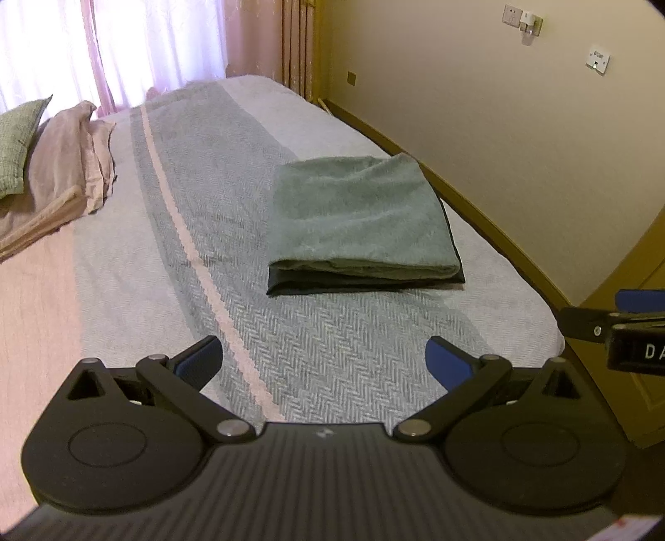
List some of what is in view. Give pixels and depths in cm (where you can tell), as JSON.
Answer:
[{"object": "folded dark garment", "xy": [333, 287], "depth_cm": 47.5}, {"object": "bed", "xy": [145, 258], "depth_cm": 51.8}, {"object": "green pillow", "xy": [16, 141]}]

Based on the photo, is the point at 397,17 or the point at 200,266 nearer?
the point at 200,266

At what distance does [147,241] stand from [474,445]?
636mm

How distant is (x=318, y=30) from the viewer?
166.2 cm

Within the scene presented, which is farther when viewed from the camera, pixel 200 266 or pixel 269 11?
pixel 269 11

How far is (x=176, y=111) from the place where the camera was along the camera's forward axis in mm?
907

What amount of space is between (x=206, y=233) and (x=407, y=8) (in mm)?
1606

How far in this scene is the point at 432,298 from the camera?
0.47 meters

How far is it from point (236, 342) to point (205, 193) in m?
0.36

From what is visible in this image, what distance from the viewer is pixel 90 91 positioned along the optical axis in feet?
3.62

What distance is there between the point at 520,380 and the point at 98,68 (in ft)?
6.42

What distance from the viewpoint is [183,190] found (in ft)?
2.09

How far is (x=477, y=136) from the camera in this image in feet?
4.20

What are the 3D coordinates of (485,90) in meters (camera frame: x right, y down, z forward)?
(0.718, -0.813, 1.118)

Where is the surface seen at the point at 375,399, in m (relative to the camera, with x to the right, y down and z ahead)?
(0.061, 0.170, 0.372)

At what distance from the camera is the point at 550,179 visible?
1035mm

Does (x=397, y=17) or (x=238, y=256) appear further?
(x=397, y=17)

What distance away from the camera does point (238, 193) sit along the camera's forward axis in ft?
2.07
